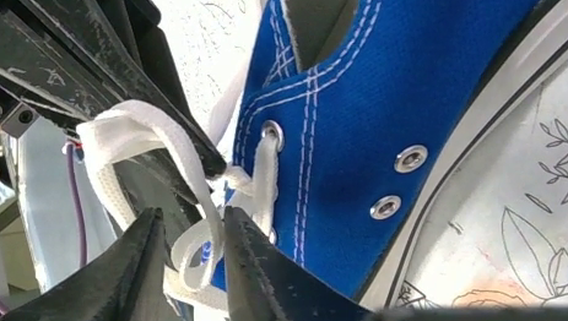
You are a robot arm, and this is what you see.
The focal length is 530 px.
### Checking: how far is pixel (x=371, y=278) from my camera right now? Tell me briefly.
Estimated at 17 cm.

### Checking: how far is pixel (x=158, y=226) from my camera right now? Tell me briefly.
Estimated at 13 cm.

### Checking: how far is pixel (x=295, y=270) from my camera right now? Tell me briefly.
Estimated at 10 cm.

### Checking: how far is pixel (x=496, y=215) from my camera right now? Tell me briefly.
Estimated at 17 cm.

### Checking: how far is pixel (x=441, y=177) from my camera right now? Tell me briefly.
Estimated at 16 cm.

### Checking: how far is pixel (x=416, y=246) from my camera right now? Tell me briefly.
Estimated at 19 cm.

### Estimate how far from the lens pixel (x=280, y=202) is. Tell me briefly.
Pixel (x=280, y=202) sits about 16 cm away.

